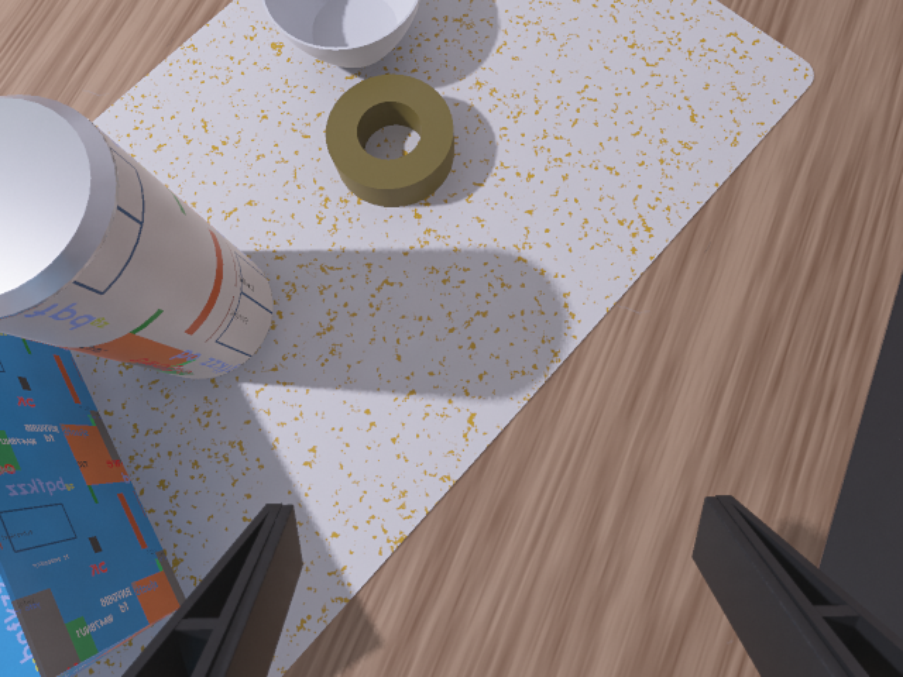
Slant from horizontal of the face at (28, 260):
0 degrees
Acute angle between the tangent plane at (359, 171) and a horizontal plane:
0 degrees
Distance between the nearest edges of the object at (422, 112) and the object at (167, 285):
6.0 centimetres
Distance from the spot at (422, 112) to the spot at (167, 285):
15.0 centimetres
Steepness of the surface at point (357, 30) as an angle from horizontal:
0 degrees
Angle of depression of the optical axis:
78 degrees
